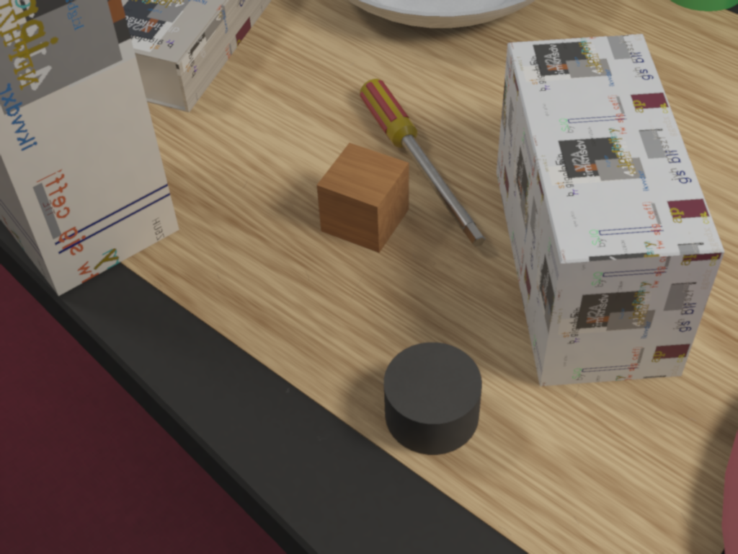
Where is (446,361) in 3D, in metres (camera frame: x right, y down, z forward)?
(0.031, 0.034, 0.425)

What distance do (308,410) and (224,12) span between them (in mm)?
244

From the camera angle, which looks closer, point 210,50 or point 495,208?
point 495,208

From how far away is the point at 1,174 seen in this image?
1.447ft

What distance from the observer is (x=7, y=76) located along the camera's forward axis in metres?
0.40

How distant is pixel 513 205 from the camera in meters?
0.48

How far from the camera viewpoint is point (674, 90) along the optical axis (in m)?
0.56

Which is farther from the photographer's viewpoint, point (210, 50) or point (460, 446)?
point (210, 50)

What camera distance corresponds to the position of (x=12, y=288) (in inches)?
67.43

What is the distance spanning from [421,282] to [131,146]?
0.14 metres

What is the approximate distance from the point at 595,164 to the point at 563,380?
9.2cm

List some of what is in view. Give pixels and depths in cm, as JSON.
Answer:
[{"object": "cap", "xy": [432, 398], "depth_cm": 41.4}, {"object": "block", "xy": [363, 197], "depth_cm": 47.5}]

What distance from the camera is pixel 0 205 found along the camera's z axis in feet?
1.61

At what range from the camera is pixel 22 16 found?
0.38 meters

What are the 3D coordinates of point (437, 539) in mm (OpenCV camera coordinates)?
(26, 100, 402)

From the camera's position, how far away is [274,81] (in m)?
0.58

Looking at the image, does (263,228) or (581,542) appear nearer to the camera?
(581,542)

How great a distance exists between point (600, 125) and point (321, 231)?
0.15 m
